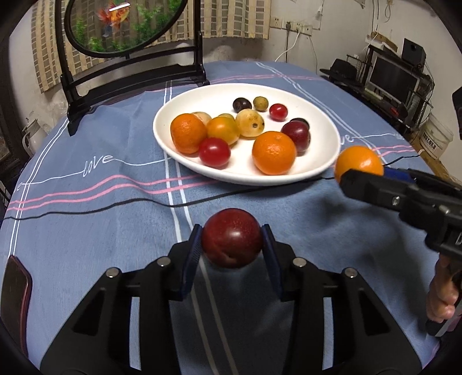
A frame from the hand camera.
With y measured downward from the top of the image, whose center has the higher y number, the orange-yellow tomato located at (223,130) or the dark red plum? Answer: The dark red plum
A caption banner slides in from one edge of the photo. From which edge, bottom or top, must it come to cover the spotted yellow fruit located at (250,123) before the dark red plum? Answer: Top
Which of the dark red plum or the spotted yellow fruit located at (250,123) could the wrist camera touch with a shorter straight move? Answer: The dark red plum
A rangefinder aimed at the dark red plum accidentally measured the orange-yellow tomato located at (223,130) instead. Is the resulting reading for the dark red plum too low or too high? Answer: Too high
